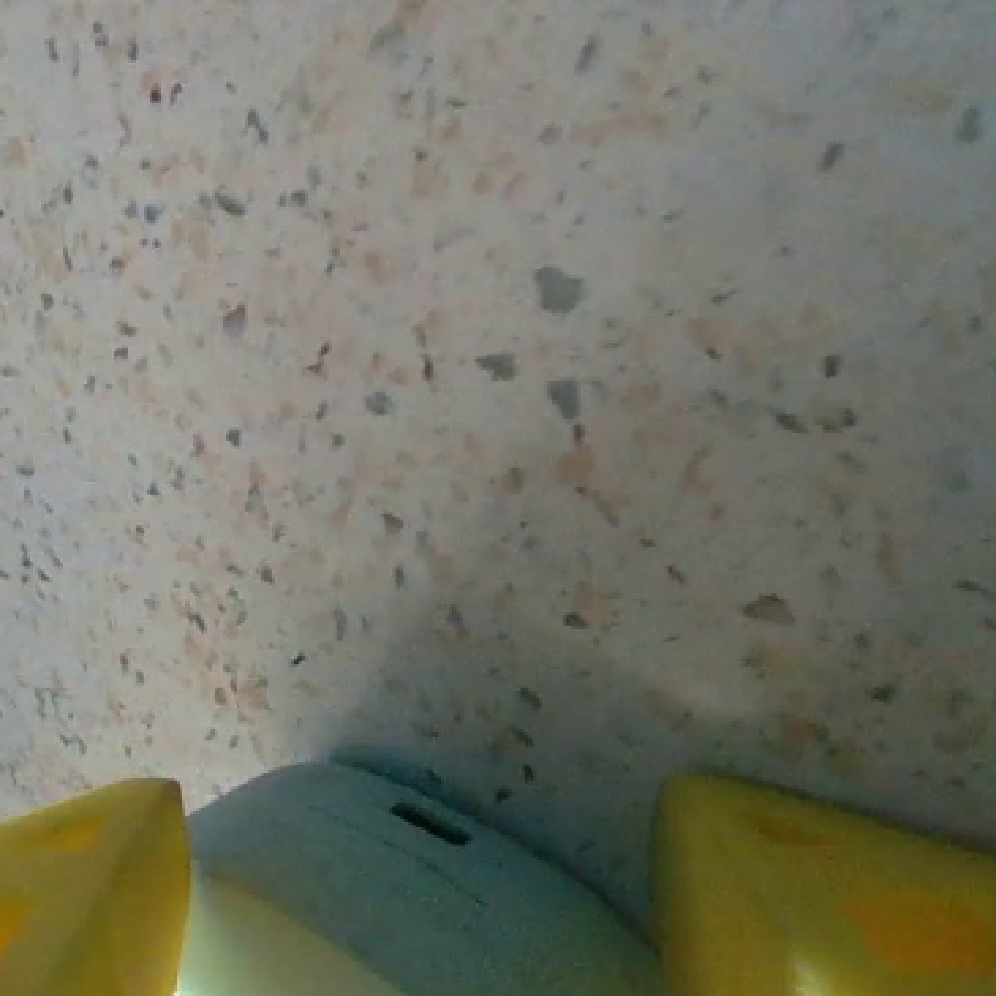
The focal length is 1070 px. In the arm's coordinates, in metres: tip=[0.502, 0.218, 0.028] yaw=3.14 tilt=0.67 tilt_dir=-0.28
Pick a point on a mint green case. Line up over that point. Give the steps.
Mint green case: at (401, 915)
Where the gripper would land: (502, 761)
Offset right in the image ≈ 0.000 m
Offset up in the image ≈ -0.006 m
Image right, in the arm's axes = (cos(yaw), sin(yaw)) = (cos(3.14), sin(3.14)) = (-1.000, 0.002)
Image up, in the arm's axes = (-sin(yaw), cos(yaw)) = (-0.002, -1.000)
Move = offset right · image right + offset up · image up = 0.000 · (-1.000, 0.002) + (-0.006) · (-0.002, -1.000) = (0.000, 0.006) m
Target = tip + move = (0.502, 0.218) + (0.000, 0.006) = (0.502, 0.224) m
Distance to move = √(0.000² + 0.006²) = 0.006 m
Lined up before moving (within 0.02 m)? 0.006 < 0.02, so yes
